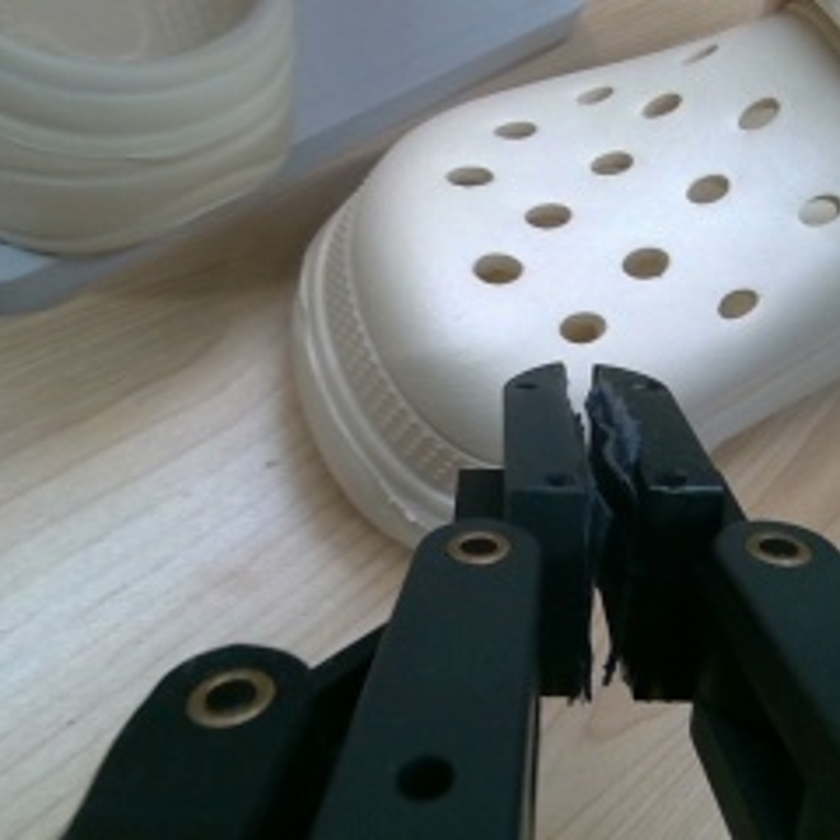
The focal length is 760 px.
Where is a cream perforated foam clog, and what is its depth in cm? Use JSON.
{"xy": [719, 215], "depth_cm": 16.1}
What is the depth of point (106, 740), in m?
0.146
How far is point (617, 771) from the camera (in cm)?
17.2
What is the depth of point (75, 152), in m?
0.143
